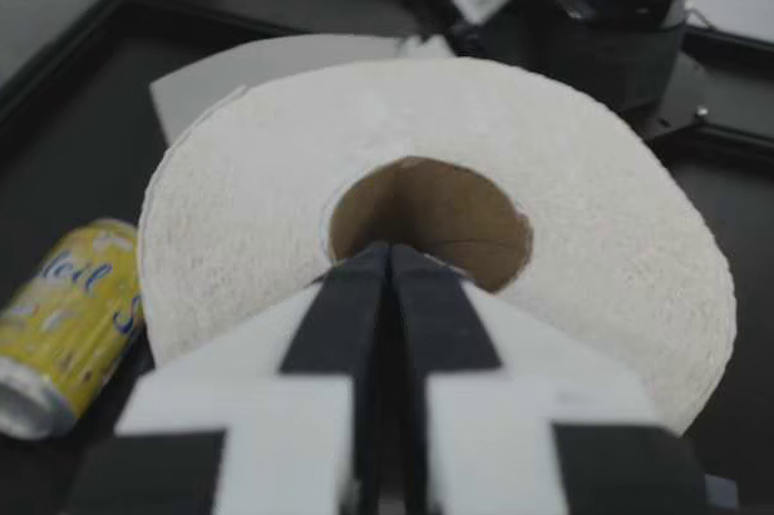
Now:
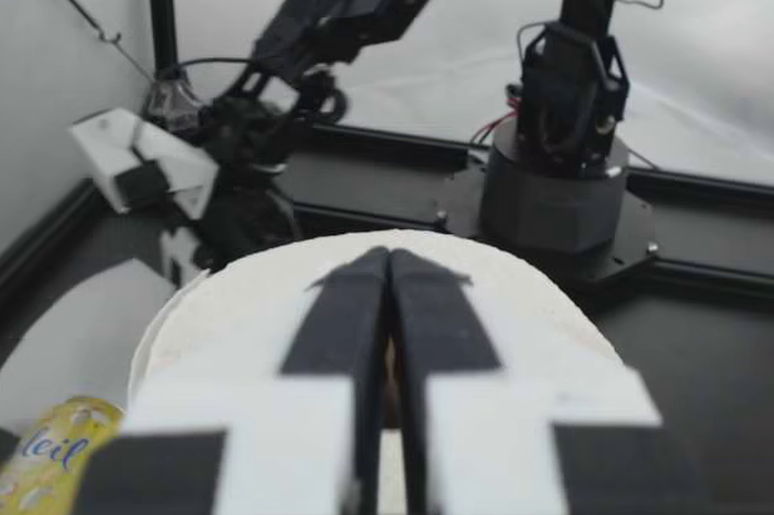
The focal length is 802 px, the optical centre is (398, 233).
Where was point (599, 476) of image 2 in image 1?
on the gripper
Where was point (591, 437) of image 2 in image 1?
on the gripper
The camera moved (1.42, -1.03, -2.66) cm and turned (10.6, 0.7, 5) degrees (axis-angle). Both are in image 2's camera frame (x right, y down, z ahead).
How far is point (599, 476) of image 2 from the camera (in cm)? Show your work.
Match in image 1: it moves with the camera, so can't triangulate
Depth by eye: about 5.9 cm
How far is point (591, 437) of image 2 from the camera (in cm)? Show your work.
Match in image 1: it moves with the camera, so can't triangulate
Depth by eye: about 6.3 cm
